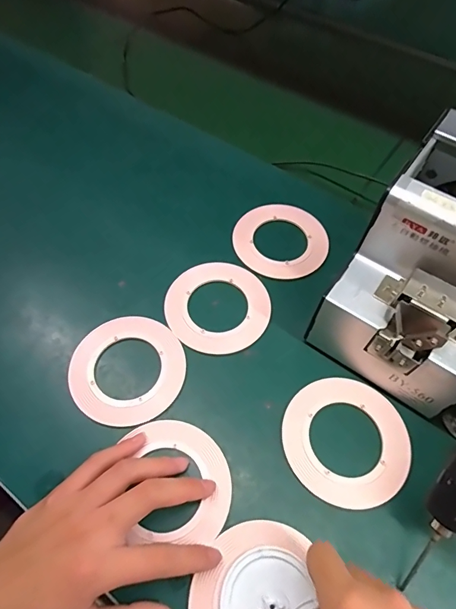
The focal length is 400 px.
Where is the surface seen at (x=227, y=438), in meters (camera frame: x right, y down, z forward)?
(-0.001, 0.113, 0.335)

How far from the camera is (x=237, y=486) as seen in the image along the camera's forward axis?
314 millimetres

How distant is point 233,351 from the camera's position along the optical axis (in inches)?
14.60

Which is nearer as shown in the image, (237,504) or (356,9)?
(237,504)

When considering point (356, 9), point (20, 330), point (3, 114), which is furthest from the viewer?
point (356, 9)

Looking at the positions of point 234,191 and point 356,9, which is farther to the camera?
point 356,9

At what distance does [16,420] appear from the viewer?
33.1 cm

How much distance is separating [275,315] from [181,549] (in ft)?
0.690

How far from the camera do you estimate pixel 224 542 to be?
29.0cm

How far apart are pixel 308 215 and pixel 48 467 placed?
14.08 inches

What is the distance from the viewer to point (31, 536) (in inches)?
10.37

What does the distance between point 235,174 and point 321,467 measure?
49.5 cm

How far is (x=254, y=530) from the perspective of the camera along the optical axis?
293mm

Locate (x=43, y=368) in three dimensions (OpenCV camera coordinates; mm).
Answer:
(-167, 58, 356)

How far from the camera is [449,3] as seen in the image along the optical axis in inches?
43.95

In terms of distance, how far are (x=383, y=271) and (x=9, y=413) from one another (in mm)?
334

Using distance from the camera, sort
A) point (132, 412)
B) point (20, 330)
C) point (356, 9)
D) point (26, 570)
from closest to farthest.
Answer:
point (26, 570) < point (132, 412) < point (20, 330) < point (356, 9)

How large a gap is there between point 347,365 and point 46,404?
0.880 ft

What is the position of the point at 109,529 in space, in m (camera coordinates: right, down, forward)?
(-0.079, 0.149, 0.261)

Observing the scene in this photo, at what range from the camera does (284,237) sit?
0.441 metres

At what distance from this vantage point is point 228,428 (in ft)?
1.112

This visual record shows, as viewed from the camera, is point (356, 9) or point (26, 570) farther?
point (356, 9)

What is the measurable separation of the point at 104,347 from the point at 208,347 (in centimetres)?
9.7
